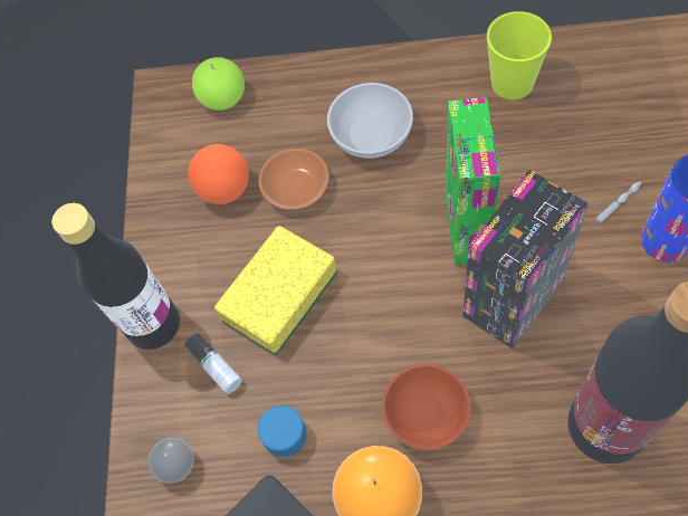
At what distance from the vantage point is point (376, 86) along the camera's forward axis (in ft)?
3.205

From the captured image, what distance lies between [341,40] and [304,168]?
121.2cm

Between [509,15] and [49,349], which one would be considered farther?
[49,349]

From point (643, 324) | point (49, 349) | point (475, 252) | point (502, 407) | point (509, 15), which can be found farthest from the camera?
point (49, 349)

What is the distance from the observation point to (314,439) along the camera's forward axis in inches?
32.76

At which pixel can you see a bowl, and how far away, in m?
[370, 120], 0.993 m

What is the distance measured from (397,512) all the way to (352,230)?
1.069 ft

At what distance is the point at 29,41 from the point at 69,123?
11.90 inches

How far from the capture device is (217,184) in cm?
91.2

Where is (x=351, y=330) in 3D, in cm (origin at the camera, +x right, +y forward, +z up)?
(0.8, 88.0, -7.6)

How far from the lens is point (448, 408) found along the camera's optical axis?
0.829 metres

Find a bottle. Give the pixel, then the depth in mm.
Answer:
(642,376), 615 mm

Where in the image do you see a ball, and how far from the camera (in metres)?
(171,460), 0.794 metres

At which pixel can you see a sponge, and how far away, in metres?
(276,289), 0.868 metres

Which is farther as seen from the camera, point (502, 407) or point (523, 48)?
point (523, 48)

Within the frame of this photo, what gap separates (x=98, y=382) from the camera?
1.751m

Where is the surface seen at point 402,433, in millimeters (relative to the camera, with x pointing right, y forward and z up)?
(57, 813, -171)

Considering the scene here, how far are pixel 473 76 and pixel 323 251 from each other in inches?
12.05

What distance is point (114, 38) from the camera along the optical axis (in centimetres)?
216.9

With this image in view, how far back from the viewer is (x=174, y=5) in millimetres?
2202

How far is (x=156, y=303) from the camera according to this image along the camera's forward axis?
831mm
